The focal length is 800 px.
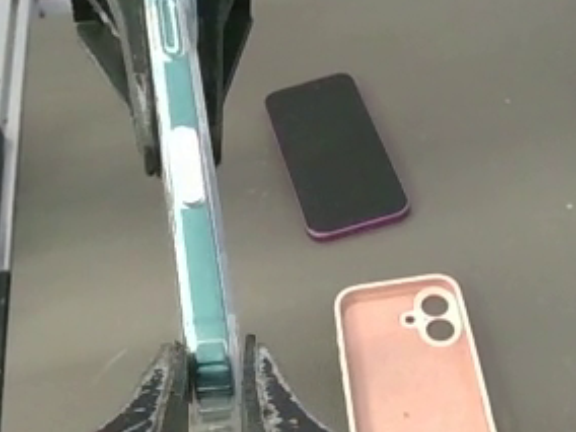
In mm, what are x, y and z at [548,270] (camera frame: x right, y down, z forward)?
(157, 34, 491)

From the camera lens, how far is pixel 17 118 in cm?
65.4

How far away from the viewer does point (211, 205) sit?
162mm

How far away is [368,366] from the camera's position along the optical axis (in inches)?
18.17

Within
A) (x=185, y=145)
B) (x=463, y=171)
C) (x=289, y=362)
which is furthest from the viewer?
(x=463, y=171)

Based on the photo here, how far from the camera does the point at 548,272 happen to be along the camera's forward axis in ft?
1.606

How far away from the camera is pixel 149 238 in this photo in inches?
21.67

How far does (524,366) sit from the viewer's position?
1.481ft

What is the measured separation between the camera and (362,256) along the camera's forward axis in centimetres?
51.5

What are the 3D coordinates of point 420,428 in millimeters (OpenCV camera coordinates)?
(72, 116, 432)

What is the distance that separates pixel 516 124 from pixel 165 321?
0.281m

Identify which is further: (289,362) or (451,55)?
(451,55)

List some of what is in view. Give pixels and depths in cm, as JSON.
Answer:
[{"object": "dark phone", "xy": [335, 155], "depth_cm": 56.6}]

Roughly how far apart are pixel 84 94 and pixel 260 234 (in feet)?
0.748

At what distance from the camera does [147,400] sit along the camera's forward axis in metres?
0.110

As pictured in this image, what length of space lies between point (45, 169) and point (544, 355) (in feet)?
1.263

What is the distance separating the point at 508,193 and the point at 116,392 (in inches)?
11.14

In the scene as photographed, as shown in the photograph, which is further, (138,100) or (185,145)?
(138,100)
